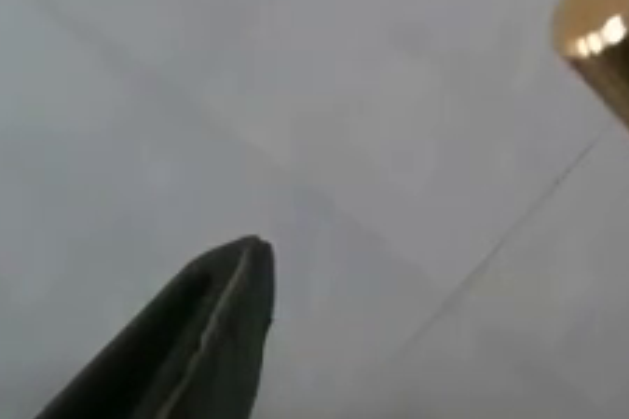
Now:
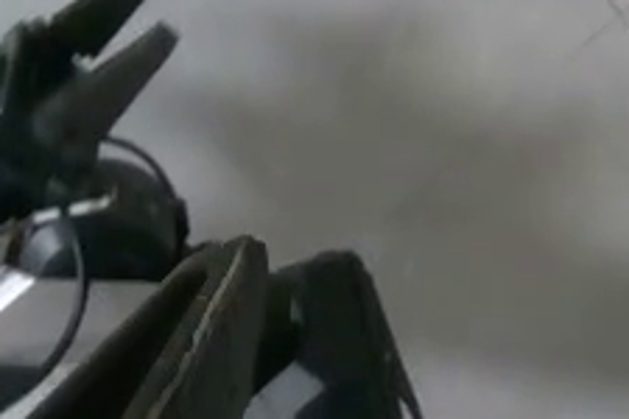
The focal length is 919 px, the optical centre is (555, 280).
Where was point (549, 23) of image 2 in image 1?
[375, 329]
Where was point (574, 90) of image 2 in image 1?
[415, 386]
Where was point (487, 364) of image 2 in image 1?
out of view
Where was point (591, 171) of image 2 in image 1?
out of view
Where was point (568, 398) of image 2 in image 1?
out of view
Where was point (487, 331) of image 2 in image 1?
out of view
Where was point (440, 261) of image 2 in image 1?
out of view
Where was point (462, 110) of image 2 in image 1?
out of view
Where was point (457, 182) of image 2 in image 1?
out of view
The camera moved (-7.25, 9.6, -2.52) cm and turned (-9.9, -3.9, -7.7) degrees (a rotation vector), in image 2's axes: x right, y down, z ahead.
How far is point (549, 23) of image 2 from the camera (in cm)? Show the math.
Same point in image 1: (375, 329)
Lens distortion: small
Corrected for the turn = (375, 329) rotated by (9.9, 3.9, 7.7) degrees = (444, 150)
Parallax in y = 150 - 23 = 127 px
Pixels from centre = 150 - 280 = -130 px
Depth = (focal length × move down - pixels from centre × move ahead) / parallax = (919 × 9.6 - (-130) × (-2.52)) / 127 = (8822.4 - 327.6) / 127 = 8494.8 / 127 = 66.9 cm
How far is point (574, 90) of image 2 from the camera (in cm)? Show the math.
Same point in image 1: (415, 386)
Lens distortion: small
Corrected for the turn = (415, 386) rotated by (9.9, 3.9, 7.7) degrees = (477, 212)
Parallax in y = 212 - 90 = 122 px
Pixels from centre = 212 - 280 = -68 px
Depth = (focal length × move down - pixels from centre × move ahead) / parallax = (919 × 9.6 - (-68) × (-2.52)) / 122 = (8822.4 - 171.36) / 122 = 8651.04 / 122 = 70.9 cm
